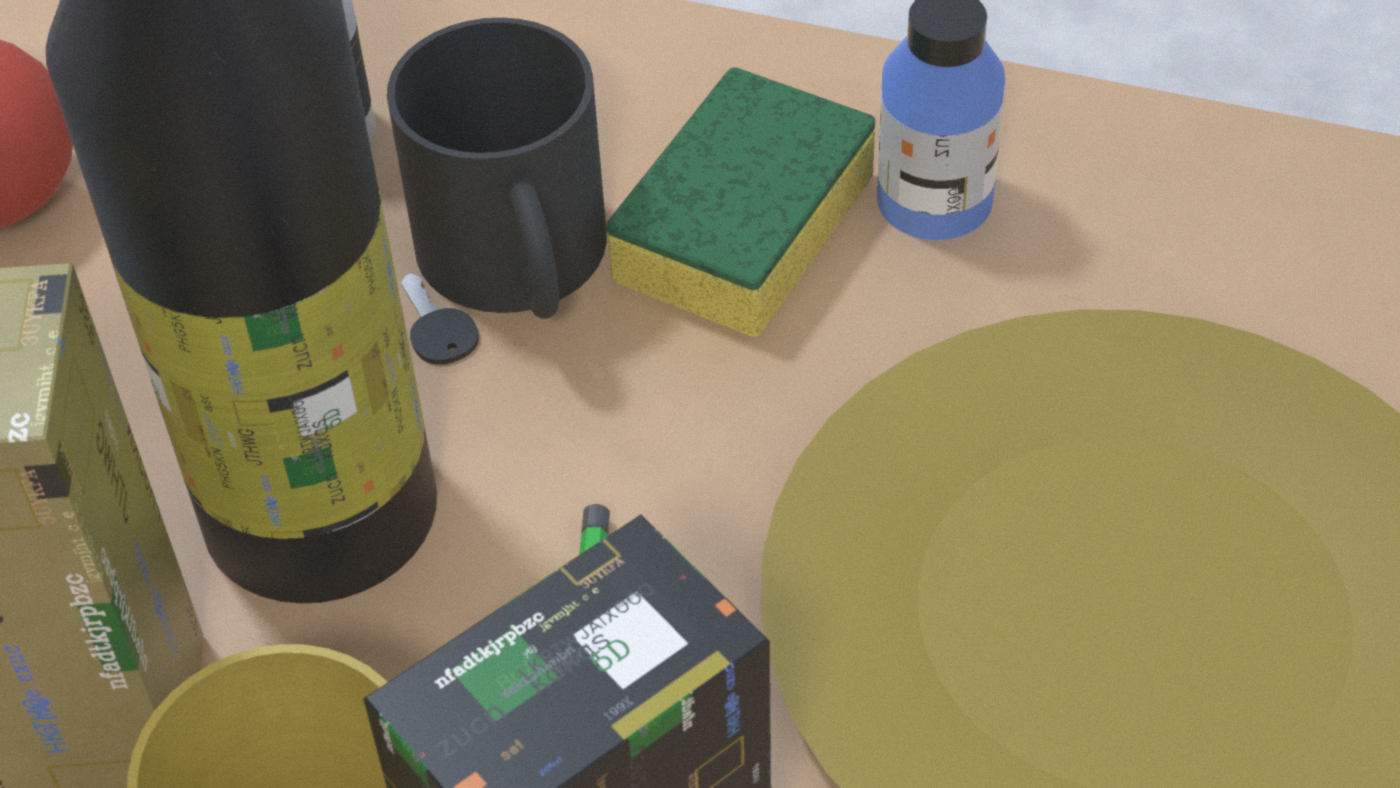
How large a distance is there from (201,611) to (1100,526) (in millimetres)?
327

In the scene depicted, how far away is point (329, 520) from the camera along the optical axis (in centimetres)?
78.8

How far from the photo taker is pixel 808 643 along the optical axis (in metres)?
0.79

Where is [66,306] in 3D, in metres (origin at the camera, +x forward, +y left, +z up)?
(0.654, 0.182, 0.025)

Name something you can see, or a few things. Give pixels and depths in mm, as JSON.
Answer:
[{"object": "sponge", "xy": [742, 200], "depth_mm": 899}, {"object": "mug", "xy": [502, 192], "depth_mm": 858}]

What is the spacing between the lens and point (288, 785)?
29.37 inches

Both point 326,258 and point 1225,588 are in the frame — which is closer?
point 326,258

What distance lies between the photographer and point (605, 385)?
2.900 feet

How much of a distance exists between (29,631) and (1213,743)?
0.39 m

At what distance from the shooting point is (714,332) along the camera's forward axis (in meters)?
0.90

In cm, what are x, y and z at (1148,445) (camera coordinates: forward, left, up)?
(85.2, -16.8, -1.9)

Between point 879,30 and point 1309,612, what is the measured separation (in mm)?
1262

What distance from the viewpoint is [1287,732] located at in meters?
0.77

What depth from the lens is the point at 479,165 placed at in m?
0.85

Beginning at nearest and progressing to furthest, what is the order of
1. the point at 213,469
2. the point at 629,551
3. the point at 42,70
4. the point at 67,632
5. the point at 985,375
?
the point at 629,551, the point at 67,632, the point at 213,469, the point at 985,375, the point at 42,70

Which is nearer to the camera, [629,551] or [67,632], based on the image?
[629,551]

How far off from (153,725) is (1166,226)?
461 millimetres

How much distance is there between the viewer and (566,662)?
612 mm
